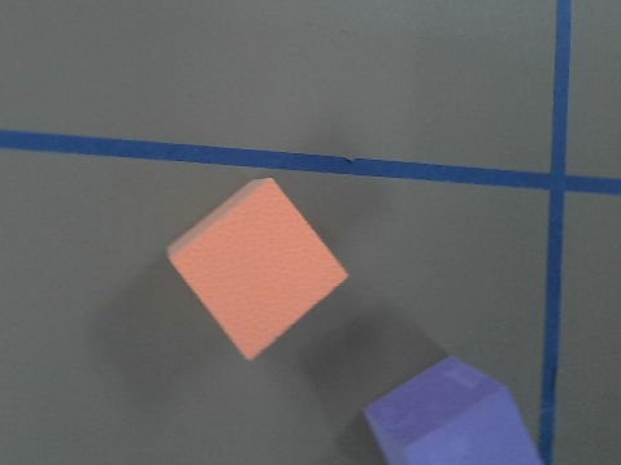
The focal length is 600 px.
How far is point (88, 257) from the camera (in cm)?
32.7
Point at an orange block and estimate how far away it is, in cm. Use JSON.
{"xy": [259, 266], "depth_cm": 27.8}
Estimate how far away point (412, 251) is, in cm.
35.6
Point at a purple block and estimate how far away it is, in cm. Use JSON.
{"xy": [452, 416], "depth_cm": 29.2}
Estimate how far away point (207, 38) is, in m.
0.34
